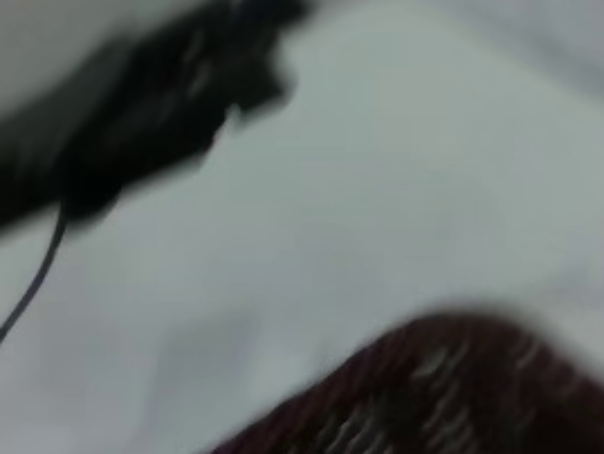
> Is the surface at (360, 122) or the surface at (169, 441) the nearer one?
The surface at (169, 441)
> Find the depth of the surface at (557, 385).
36.5 cm
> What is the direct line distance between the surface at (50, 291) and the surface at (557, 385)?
43.1 cm
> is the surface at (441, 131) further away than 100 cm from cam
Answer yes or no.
No
